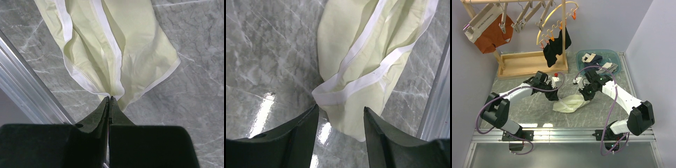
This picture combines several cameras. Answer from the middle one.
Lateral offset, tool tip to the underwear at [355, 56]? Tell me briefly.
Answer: For the underwear at [355, 56]: 1.7 centimeters right.
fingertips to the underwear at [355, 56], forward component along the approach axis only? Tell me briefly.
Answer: 9.0 centimeters more.
